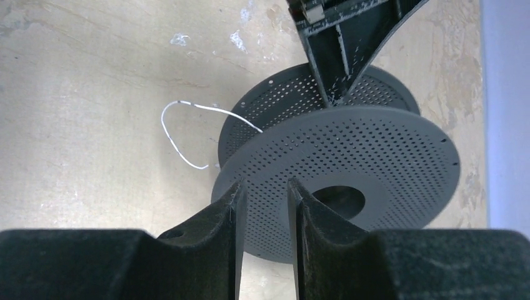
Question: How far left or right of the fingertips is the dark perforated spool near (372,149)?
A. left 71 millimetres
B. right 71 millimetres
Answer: B.

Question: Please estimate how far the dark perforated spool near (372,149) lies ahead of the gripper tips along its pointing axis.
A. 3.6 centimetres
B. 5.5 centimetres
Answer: A.

